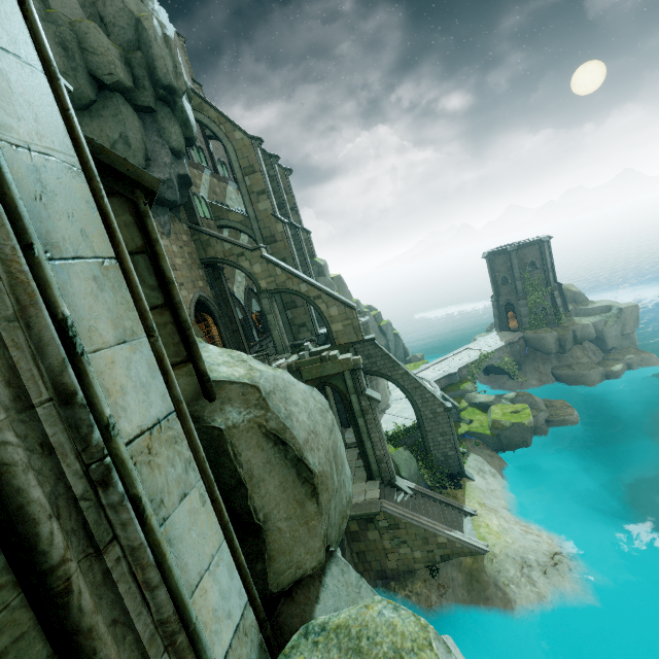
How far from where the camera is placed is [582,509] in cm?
2114

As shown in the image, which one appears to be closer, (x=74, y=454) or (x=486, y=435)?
(x=74, y=454)

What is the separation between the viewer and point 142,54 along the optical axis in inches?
680

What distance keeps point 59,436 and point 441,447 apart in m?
24.5

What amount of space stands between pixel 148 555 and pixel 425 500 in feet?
69.3

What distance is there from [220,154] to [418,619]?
122 ft

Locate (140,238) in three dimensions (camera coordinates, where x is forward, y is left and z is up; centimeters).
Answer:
(264, 151, 73)

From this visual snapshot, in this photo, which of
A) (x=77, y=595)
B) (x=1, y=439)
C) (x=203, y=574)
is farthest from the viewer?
(x=203, y=574)

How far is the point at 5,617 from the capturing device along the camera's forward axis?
131 cm

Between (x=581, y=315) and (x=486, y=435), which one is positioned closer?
(x=486, y=435)

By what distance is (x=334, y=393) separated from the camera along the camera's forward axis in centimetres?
2734

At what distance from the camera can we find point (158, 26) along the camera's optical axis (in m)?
17.7

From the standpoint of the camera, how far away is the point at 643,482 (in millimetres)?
25750

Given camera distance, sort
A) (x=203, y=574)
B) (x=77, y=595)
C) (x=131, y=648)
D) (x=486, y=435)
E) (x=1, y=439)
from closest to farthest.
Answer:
(x=1, y=439) < (x=77, y=595) < (x=131, y=648) < (x=203, y=574) < (x=486, y=435)

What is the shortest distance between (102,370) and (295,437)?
181cm

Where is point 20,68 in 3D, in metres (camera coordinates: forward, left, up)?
(1.62, 1.52, 1.28)

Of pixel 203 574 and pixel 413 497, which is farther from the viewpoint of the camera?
pixel 413 497

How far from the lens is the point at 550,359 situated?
3588cm

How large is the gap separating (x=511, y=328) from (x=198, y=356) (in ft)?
146

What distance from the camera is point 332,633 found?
228 cm

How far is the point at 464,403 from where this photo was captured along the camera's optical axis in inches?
1188

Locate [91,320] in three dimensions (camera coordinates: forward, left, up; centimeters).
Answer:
(165, 119, 4)

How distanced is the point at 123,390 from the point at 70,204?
100cm
